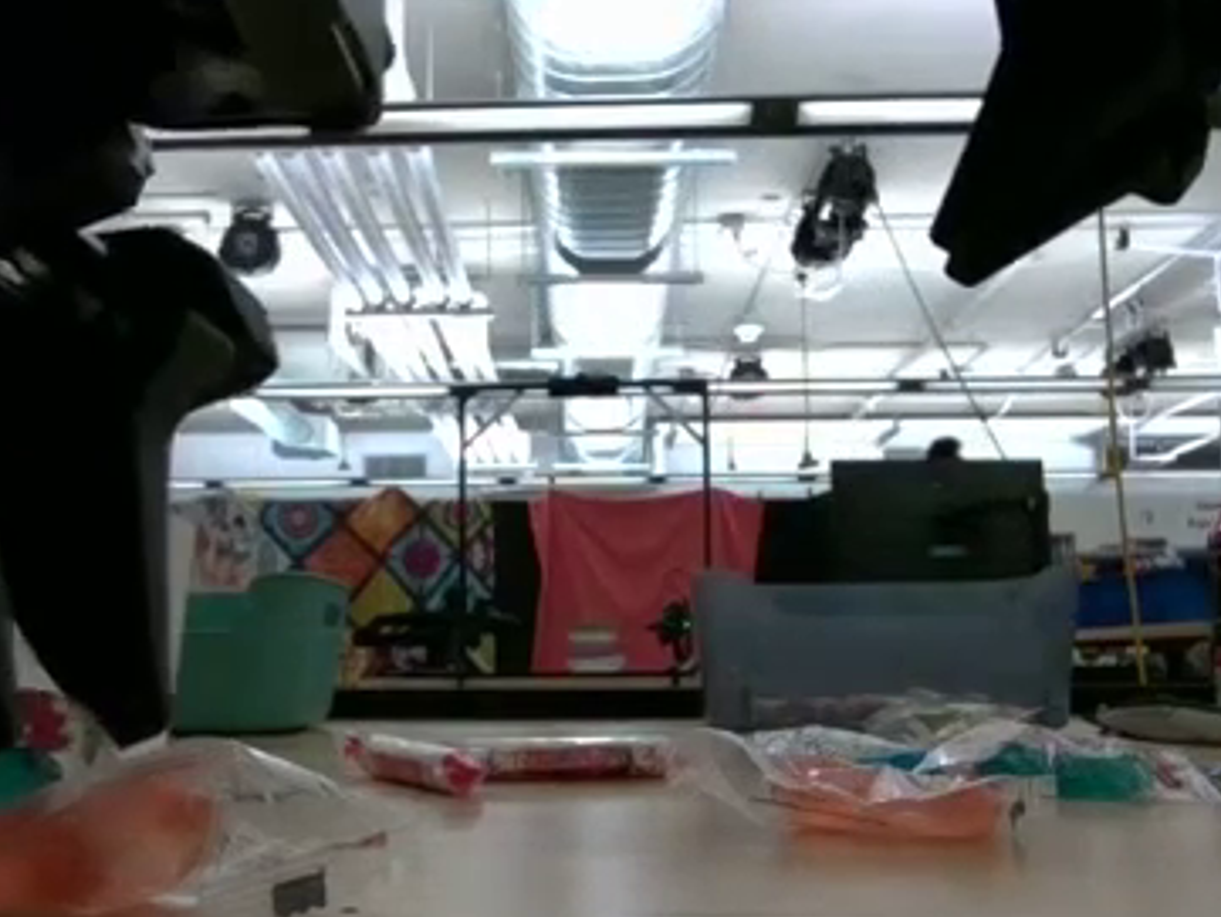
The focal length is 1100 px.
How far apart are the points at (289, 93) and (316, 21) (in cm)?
2.2
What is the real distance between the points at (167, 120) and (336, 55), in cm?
3.8
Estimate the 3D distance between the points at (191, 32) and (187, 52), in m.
0.006
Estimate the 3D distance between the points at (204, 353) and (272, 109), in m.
0.046
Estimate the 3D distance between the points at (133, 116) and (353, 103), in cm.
4.3
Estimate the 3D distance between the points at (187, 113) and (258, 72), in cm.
2.0
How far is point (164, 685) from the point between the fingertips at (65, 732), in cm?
2.6
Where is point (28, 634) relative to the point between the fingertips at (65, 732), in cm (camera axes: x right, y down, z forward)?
-1.7, -1.2, 2.5
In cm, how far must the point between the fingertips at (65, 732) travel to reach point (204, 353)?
8.0
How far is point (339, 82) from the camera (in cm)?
18.2
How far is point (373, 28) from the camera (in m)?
0.176
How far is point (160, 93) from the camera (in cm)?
18.5
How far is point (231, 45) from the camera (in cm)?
17.1
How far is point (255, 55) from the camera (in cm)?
17.4
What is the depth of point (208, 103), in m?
0.188
